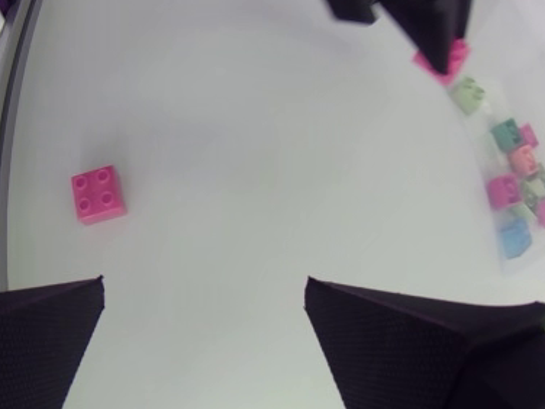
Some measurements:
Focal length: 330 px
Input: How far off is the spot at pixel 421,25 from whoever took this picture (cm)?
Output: about 13.3cm
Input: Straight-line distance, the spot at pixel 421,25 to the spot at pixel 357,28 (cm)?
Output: about 21.2cm
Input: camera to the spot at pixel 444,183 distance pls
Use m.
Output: about 0.284m
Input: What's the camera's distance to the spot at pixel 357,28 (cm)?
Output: about 31.7cm
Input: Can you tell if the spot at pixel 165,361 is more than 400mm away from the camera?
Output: no
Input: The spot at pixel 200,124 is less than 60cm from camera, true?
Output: yes
